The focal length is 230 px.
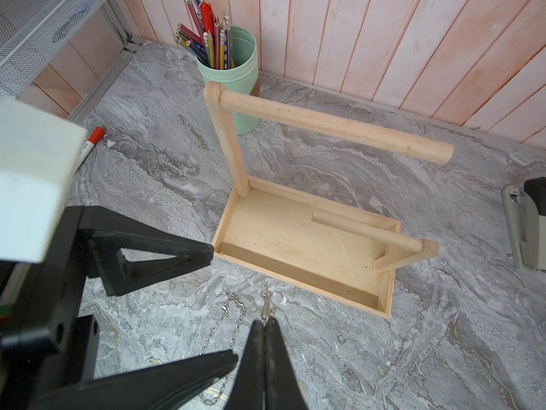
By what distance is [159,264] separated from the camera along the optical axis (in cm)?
16.5

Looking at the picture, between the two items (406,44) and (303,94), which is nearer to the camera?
(406,44)

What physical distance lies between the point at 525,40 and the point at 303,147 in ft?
1.24

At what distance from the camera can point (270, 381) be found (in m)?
0.07

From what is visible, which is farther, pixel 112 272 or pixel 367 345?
pixel 367 345

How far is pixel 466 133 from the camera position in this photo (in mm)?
503

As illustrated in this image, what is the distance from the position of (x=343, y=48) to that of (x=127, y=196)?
53.4cm

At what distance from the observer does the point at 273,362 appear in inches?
2.77

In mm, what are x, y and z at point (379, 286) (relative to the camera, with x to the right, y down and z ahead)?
(183, 130, 403)

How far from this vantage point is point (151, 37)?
631 mm

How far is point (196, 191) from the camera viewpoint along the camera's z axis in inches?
18.49

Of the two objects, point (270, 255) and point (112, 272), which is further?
point (270, 255)

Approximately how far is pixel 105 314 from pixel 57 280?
39.0 cm

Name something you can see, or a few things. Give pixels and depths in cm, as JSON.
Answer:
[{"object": "green pencil cup", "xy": [234, 78], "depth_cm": 38.2}, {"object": "wooden stand", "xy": [306, 244], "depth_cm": 42.9}]

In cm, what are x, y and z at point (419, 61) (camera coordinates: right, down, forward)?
(28.3, -25.9, 44.8)

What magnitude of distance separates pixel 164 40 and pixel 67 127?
73.5 cm

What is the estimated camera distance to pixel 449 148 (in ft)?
0.67

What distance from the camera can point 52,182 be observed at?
0.05 m
